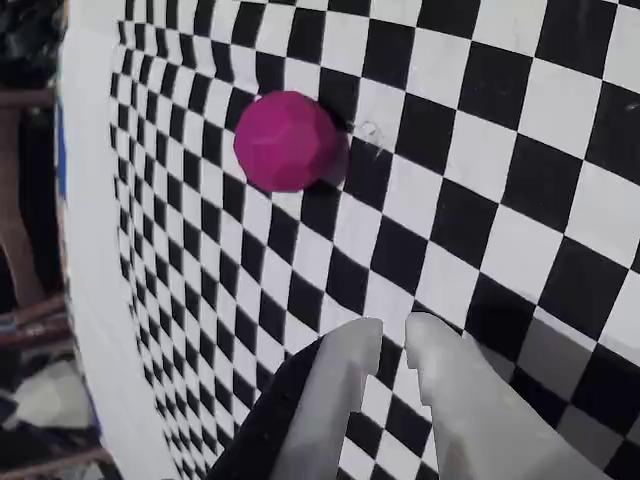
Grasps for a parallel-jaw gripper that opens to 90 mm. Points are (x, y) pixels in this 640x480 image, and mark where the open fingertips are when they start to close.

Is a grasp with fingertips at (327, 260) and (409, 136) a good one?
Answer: No

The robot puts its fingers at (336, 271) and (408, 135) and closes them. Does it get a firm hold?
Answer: No

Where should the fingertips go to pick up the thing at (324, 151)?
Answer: [[305, 59], [318, 220]]

